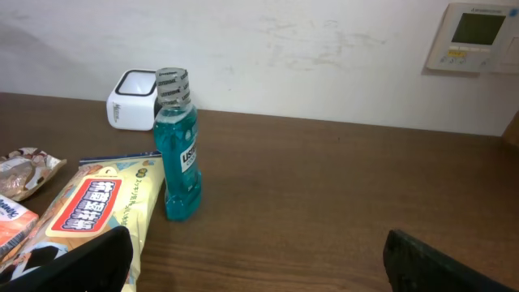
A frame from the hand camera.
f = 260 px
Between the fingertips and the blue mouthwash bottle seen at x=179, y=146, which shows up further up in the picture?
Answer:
The blue mouthwash bottle seen at x=179, y=146
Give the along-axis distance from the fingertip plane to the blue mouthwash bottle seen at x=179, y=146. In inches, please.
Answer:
7.0 in
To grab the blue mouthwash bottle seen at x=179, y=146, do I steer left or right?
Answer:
Left
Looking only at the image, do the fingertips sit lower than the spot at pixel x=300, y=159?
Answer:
Yes
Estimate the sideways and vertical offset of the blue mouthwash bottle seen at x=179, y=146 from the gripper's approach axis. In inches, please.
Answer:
3.2 in left, 1.8 in down
